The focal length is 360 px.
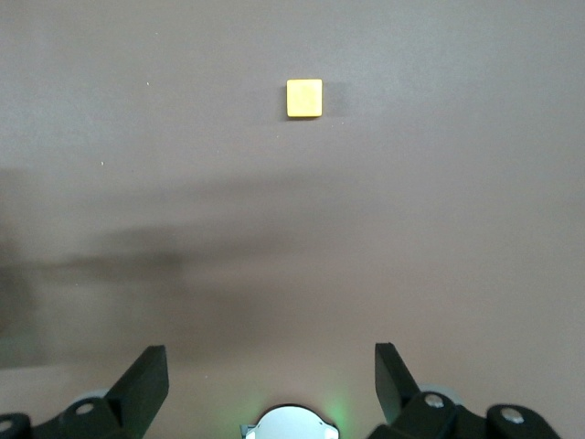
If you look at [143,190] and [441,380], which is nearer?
[143,190]

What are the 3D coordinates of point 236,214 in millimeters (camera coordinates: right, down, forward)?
(-99, -11, 602)

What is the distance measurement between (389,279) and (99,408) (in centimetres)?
56.8

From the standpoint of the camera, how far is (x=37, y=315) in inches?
26.53

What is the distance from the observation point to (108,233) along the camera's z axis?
24.51 inches

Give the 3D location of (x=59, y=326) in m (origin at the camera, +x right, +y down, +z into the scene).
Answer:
(-0.455, 0.206, 0.679)

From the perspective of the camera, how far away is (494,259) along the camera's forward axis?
603 millimetres

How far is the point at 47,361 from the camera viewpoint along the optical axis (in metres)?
0.702

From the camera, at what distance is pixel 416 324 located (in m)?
0.643

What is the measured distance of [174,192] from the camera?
23.50 inches

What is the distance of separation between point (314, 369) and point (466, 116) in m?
0.519

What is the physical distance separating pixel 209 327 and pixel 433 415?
0.619m

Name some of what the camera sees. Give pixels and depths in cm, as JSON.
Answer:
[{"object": "block", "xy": [305, 99], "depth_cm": 50.8}]

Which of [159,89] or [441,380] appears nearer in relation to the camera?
[159,89]

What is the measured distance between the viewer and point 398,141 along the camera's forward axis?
0.558m

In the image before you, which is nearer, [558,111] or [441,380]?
[558,111]

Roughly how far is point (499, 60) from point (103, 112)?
61.7 centimetres

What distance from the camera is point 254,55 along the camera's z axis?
1.751 ft
